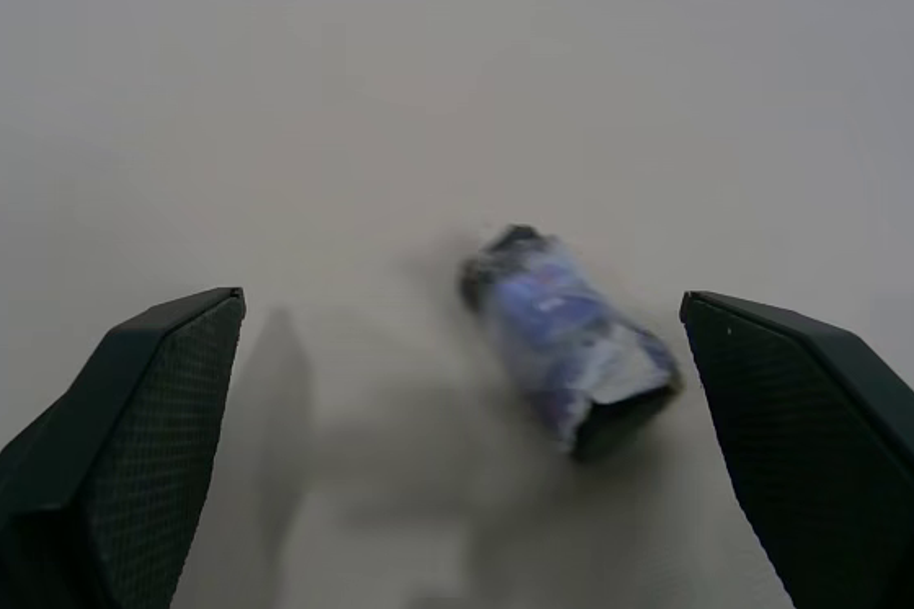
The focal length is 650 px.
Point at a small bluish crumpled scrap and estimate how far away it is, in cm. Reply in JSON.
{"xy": [565, 340], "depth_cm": 9.2}
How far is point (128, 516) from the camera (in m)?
0.062
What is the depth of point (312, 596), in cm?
9.1
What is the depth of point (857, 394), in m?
0.064
